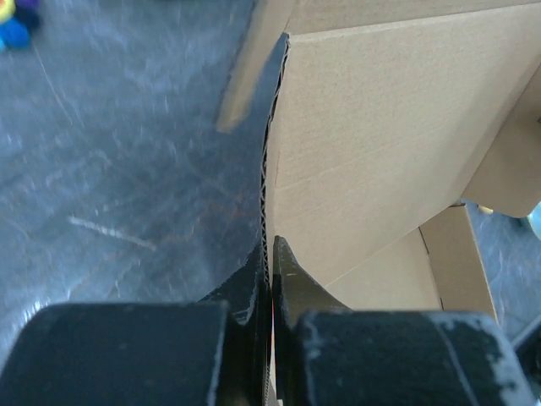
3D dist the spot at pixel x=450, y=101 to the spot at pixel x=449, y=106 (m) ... 0.004
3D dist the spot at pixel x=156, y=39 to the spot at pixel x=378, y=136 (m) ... 0.244
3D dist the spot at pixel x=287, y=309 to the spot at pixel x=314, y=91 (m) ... 0.087
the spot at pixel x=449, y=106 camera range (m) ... 0.199
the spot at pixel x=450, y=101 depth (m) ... 0.197
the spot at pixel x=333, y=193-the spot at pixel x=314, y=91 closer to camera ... spot at pixel x=314, y=91
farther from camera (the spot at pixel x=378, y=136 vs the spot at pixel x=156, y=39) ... spot at pixel x=156, y=39
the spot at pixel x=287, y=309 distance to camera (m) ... 0.072
